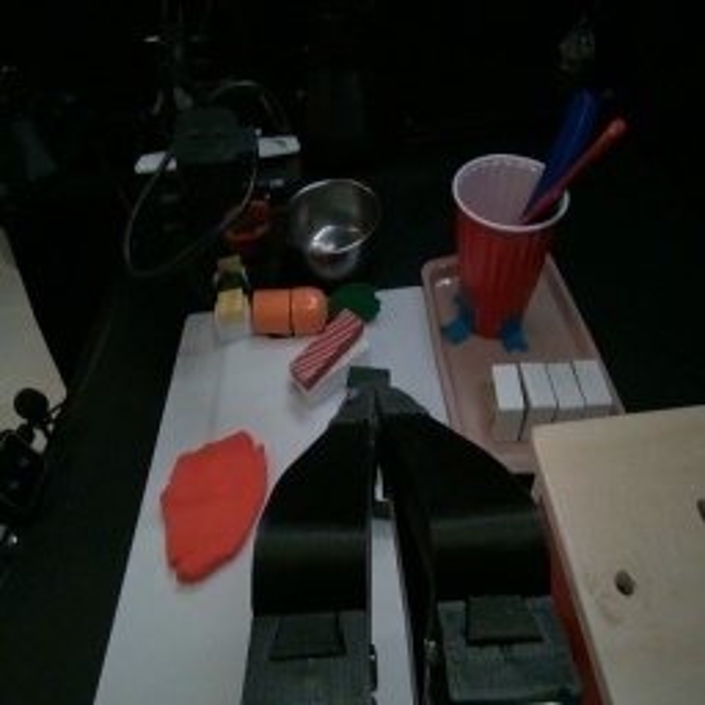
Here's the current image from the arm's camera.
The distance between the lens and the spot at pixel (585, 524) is 0.215 meters.
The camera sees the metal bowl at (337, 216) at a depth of 0.540 meters.
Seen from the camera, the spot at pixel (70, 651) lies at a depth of 0.297 meters.
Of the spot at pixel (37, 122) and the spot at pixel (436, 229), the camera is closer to the spot at pixel (436, 229).
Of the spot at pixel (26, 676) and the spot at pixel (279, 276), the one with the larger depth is the spot at pixel (279, 276).
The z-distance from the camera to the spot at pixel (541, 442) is 0.240 meters.
